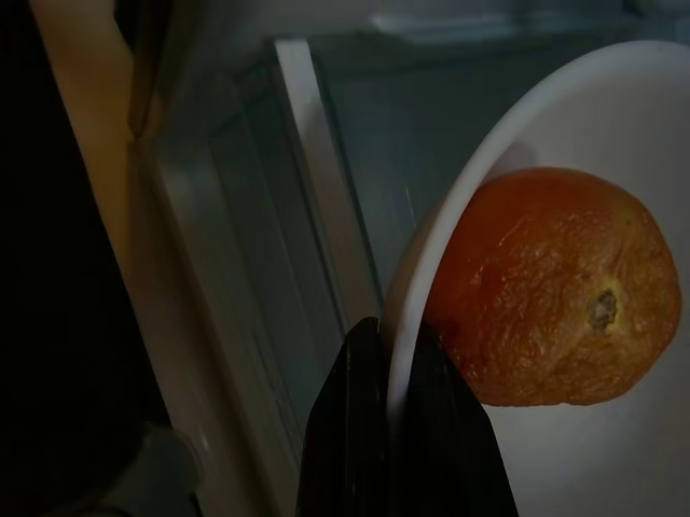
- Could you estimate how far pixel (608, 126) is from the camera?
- 12.1 centimeters
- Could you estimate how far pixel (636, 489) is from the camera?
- 15.6 centimeters
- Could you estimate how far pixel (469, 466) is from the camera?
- 6.5 centimeters
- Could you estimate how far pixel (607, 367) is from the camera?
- 10.9 centimeters
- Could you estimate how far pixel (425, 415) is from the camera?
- 7.2 centimeters
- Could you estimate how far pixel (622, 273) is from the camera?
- 10.7 centimeters
